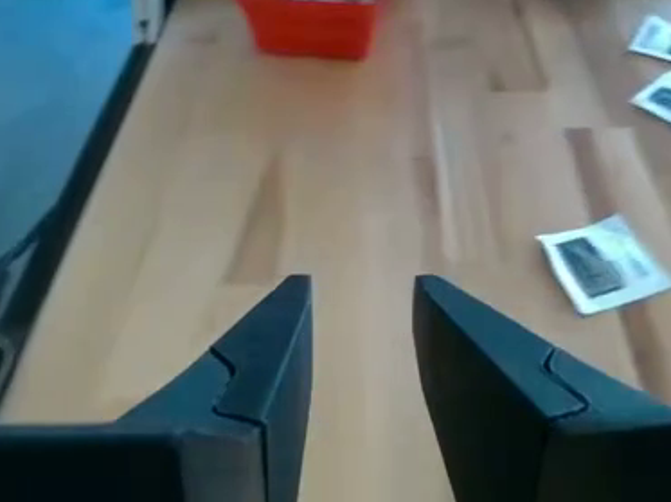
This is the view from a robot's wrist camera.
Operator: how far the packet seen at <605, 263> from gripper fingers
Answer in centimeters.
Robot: The packet seen at <605, 263> sits 26.6cm from the gripper's fingertips.
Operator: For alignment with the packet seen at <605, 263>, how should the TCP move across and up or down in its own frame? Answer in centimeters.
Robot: The alignment correction needed for the packet seen at <605, 263> in the gripper's frame is 15.2cm right and 9.3cm down.
